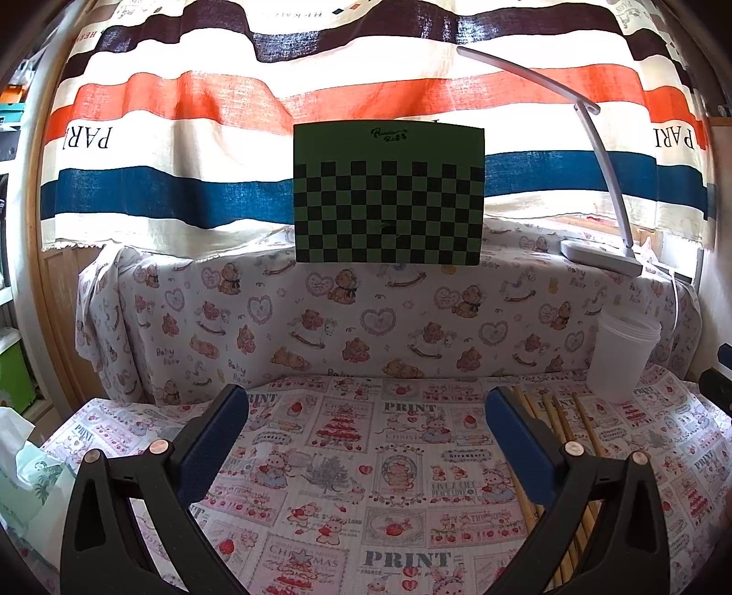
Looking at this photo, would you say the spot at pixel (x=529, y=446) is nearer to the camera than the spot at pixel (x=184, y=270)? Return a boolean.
True
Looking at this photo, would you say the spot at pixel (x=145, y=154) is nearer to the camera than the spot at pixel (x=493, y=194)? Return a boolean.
True
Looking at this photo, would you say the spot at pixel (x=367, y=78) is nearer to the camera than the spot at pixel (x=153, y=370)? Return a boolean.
True
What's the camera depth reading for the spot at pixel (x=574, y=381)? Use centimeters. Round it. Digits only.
29
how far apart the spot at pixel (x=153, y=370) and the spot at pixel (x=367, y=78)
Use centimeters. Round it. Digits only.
47
